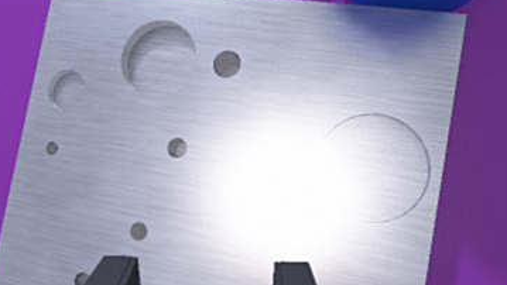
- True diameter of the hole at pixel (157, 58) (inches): 1.6
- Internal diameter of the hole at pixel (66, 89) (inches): 0.9
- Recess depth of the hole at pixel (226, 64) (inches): 0.7
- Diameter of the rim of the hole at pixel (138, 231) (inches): 0.4
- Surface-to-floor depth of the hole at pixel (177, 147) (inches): 0.6
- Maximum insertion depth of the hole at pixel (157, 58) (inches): 0.3
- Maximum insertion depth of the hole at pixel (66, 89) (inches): 0.2
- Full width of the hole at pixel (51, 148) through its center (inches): 0.3
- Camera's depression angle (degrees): 79
